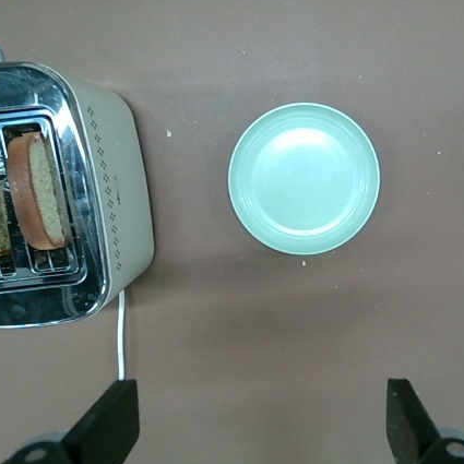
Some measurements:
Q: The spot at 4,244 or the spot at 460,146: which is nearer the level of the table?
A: The spot at 460,146.
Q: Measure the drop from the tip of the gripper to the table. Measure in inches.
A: Approx. 16.8 inches.
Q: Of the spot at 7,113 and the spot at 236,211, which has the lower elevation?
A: The spot at 236,211.
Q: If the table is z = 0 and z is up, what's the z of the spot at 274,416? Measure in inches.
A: Approx. 0.0 inches.
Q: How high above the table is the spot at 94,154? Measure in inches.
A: Approx. 6.4 inches.
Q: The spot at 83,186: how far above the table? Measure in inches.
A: Approx. 7.0 inches.
